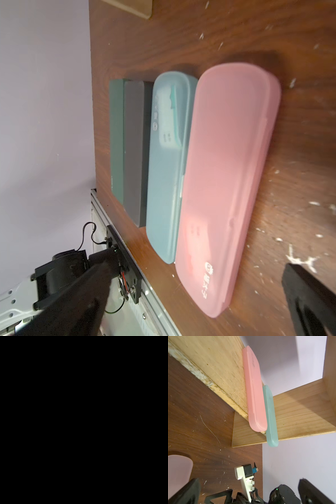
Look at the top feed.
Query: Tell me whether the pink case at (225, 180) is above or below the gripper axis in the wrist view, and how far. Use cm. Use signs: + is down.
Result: -1.0
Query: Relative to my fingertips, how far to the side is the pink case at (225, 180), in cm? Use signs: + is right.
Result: 2.9
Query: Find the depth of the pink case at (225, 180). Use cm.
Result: 15.7
